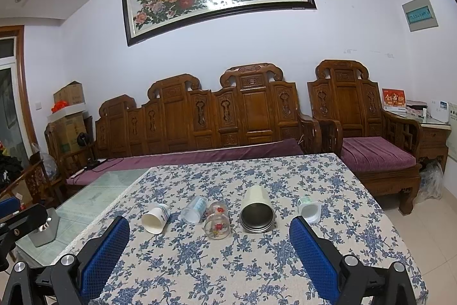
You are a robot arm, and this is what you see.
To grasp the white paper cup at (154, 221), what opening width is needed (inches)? Approximately 2.4 in
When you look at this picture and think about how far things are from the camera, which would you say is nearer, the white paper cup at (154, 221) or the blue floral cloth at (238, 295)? The blue floral cloth
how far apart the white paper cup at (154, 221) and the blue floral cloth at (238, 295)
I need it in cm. Approximately 31.6 cm
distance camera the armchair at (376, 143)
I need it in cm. Approximately 104.3 cm
